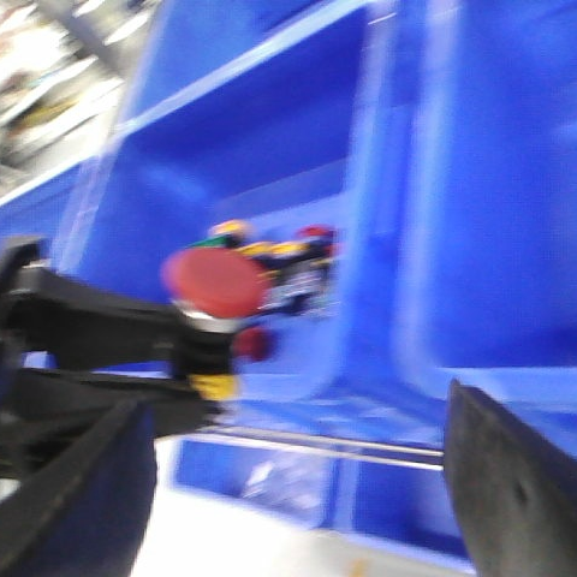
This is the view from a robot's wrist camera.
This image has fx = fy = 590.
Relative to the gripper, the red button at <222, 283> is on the left.
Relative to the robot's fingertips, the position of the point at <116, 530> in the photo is lower.
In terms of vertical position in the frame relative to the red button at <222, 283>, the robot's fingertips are further down.
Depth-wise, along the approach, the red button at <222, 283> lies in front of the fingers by 0.104 m.
